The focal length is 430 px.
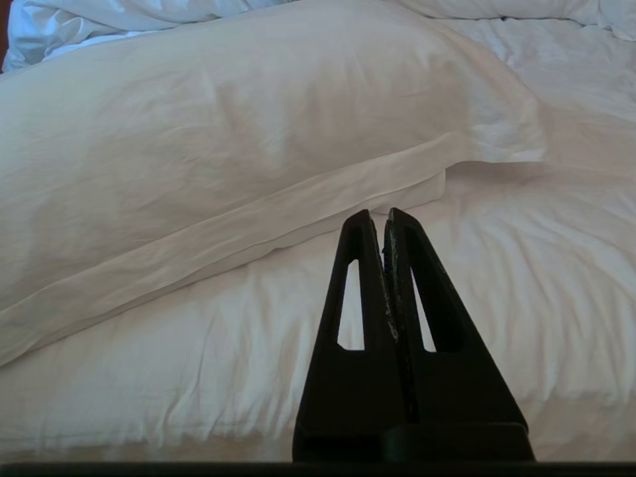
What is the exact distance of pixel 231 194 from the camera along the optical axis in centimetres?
43.2

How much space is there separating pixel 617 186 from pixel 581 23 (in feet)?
2.477

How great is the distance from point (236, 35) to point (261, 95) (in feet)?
0.326

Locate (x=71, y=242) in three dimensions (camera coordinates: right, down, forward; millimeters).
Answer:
(-220, 4, 393)

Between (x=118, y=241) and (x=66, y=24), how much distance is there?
971 millimetres

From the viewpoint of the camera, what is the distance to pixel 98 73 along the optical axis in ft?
1.453

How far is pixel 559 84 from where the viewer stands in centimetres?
78.6

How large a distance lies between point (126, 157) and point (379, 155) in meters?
0.257

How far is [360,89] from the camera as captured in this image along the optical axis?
45.0 cm

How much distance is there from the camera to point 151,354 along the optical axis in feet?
1.368

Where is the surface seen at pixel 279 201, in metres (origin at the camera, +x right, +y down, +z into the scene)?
(-0.040, -0.040, 0.452)

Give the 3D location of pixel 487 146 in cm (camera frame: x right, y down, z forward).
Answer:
(20.7, -11.2, 49.8)

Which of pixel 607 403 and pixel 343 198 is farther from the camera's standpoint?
pixel 343 198

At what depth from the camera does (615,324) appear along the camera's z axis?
1.276 feet

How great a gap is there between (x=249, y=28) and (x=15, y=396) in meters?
0.444

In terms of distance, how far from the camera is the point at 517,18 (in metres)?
1.095

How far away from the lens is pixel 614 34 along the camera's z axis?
0.966 m

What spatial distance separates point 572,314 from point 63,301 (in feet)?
1.604

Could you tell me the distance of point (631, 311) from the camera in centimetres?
39.7

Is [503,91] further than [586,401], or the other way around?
[503,91]
